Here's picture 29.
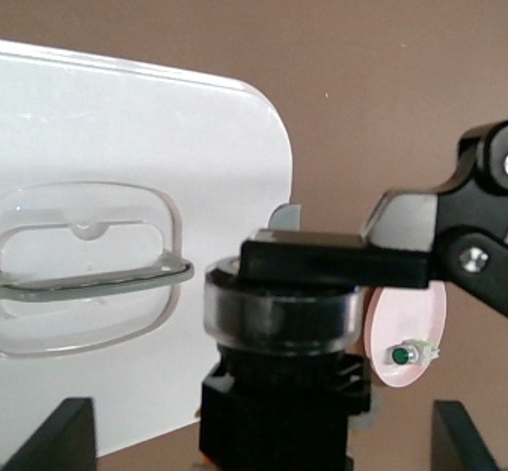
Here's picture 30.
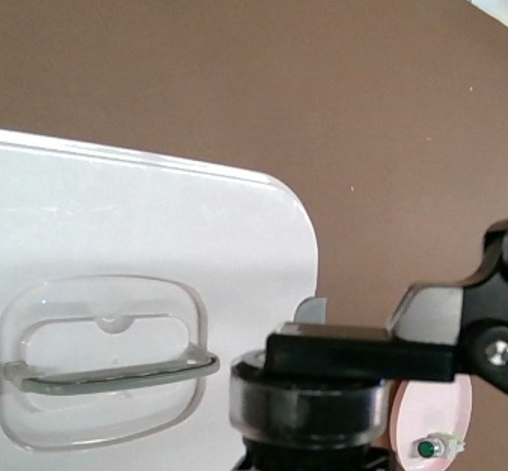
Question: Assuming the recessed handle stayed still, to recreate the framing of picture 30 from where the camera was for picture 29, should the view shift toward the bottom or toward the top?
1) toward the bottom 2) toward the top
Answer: 2

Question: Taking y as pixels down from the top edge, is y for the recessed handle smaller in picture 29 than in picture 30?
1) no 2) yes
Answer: 2

